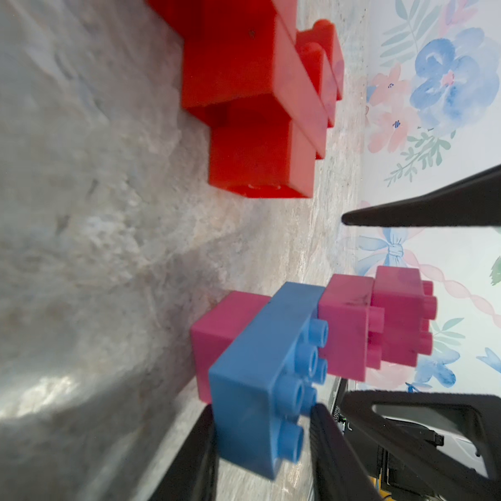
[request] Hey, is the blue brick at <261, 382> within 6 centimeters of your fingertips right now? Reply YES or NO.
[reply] YES
